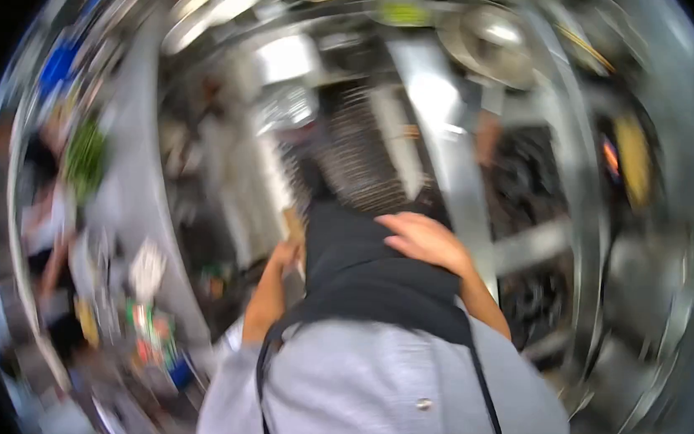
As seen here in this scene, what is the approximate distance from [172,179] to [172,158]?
8.5cm

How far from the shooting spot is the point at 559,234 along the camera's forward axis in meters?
0.568

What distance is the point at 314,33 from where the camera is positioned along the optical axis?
2.731 ft

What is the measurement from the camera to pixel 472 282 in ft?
1.163

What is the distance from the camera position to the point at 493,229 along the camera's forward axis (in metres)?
0.600

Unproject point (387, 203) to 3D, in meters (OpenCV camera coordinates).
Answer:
(0.211, -0.071, 1.313)

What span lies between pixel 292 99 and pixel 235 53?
2.605ft

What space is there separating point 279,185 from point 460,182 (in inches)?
39.15

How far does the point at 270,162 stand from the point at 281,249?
2.781 feet

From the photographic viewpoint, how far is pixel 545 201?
0.563 m

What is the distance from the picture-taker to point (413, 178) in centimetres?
118.1

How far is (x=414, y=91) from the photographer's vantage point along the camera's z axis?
57.4 cm

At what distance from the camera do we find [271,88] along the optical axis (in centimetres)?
105.1

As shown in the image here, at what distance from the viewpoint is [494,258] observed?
0.603m

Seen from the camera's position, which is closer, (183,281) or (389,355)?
(389,355)

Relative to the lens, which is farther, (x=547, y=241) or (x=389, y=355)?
(x=547, y=241)

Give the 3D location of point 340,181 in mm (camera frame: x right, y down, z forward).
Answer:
(-35, -186, 1351)

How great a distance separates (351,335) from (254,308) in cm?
25.5

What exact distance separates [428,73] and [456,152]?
0.225m

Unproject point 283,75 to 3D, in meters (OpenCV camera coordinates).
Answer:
(-0.442, -0.972, 1.516)
